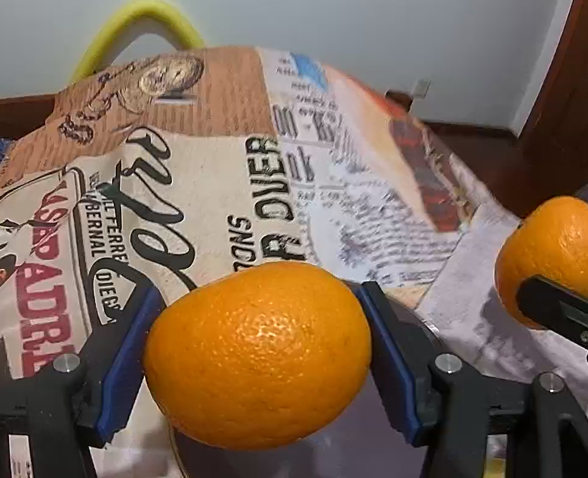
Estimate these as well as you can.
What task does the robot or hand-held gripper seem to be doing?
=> Picking or placing fruit
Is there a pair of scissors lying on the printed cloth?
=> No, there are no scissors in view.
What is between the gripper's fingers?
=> An orange citrus fruit
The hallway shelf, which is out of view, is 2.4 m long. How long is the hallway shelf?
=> 2.4 m
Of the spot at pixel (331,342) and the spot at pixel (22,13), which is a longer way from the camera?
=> the spot at pixel (22,13)
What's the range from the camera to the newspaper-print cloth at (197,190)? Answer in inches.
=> roughly 14.3 inches
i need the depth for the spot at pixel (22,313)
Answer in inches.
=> roughly 8.2 inches
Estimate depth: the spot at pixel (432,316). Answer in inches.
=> roughly 11.6 inches
